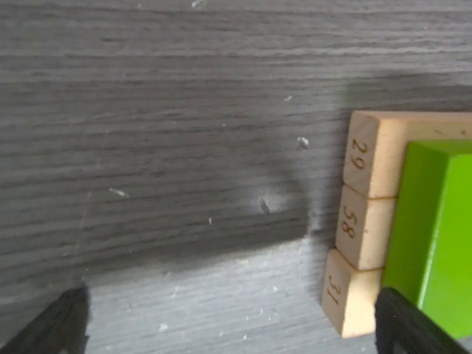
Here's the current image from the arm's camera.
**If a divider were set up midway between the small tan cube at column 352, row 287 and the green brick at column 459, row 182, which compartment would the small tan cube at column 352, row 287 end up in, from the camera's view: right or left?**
Left.

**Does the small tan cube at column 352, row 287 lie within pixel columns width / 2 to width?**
Yes.

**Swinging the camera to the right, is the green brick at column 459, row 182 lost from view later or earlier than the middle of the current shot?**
Later.

